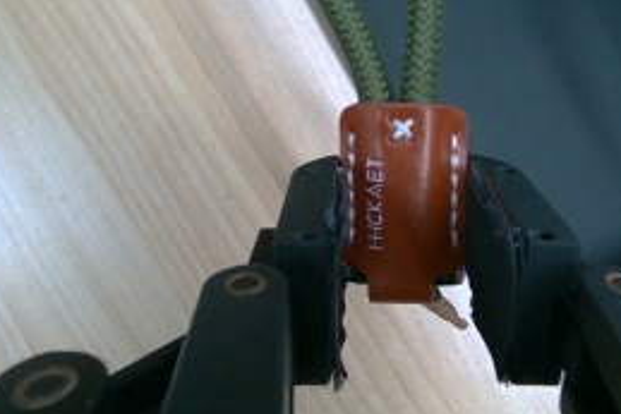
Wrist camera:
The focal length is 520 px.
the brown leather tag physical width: 2 cm
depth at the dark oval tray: 25 cm
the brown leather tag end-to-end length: 4 cm
